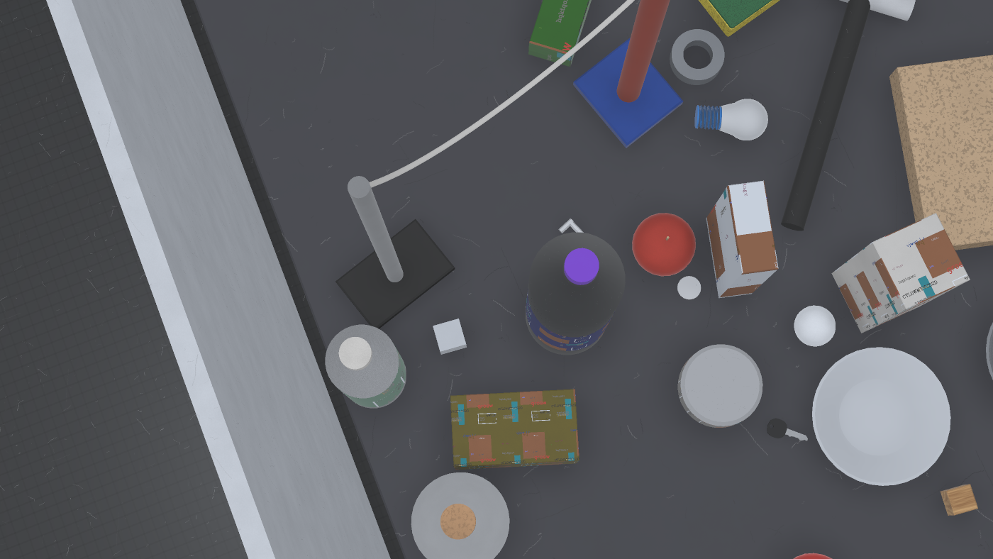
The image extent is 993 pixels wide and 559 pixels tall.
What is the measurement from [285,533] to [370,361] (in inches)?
7.15

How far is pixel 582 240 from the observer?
141.1cm

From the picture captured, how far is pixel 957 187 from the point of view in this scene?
1.641 meters

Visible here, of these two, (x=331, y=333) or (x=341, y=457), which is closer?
(x=331, y=333)

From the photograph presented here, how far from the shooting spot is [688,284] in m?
1.660

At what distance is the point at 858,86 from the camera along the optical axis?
1696 millimetres

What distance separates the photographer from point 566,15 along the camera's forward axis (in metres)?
1.665

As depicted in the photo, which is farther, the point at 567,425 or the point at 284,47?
the point at 284,47

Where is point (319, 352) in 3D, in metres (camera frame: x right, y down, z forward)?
(-0.281, 0.115, 2.477)

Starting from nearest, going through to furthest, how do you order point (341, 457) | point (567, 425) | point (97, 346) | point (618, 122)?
point (567, 425), point (618, 122), point (341, 457), point (97, 346)

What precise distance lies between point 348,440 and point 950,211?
1130 millimetres

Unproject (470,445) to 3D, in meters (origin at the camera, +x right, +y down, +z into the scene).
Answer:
(-0.026, 0.166, 1.559)

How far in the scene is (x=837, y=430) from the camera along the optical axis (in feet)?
5.348

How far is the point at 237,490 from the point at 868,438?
0.706 meters

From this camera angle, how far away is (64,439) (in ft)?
8.058

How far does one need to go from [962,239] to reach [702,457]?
13.96 inches

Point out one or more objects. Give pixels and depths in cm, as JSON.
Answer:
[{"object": "box", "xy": [514, 429], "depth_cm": 156.2}]

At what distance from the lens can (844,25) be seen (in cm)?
168.5
